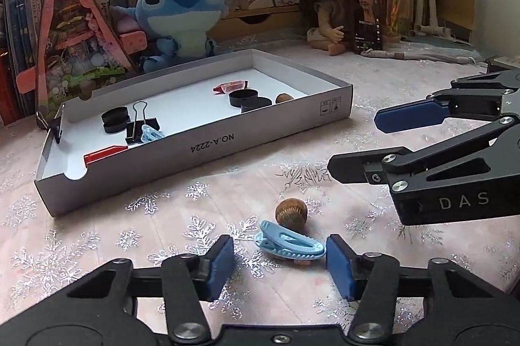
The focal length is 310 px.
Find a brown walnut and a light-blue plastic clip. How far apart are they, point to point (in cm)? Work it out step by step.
Brown walnut: pixel (291, 213), depth ≈ 17.6 cm
Light-blue plastic clip: pixel (289, 245), depth ≈ 15.7 cm
Offset in the image plane ≈ 1.4 cm
Depth offset = 17.6 - 15.7 = 1.9 cm
Total distance = √(offset in the image plane² + depth offset²) = √(1.4² + 1.9²) = 2.4 cm
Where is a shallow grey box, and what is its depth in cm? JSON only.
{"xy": [209, 145], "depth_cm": 23.8}
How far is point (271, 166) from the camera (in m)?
0.24
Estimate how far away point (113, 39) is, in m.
0.37
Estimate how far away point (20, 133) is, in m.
0.34
